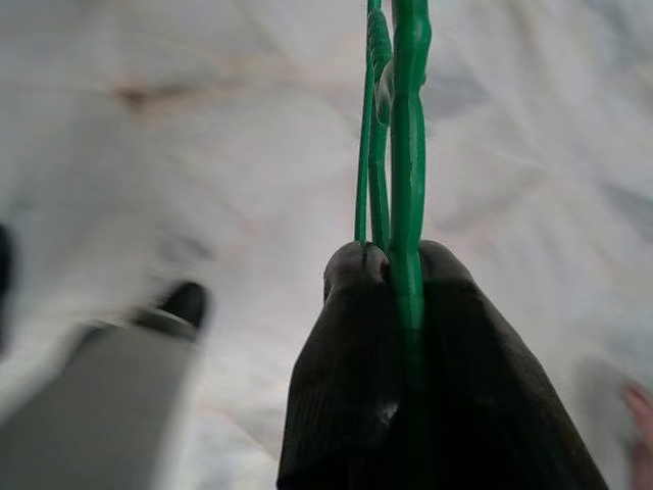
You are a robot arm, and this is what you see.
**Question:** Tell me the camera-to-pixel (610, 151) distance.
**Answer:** 80.5 centimetres.

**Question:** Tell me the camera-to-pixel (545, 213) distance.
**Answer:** 77.4 centimetres.

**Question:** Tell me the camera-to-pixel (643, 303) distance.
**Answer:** 85.7 centimetres.

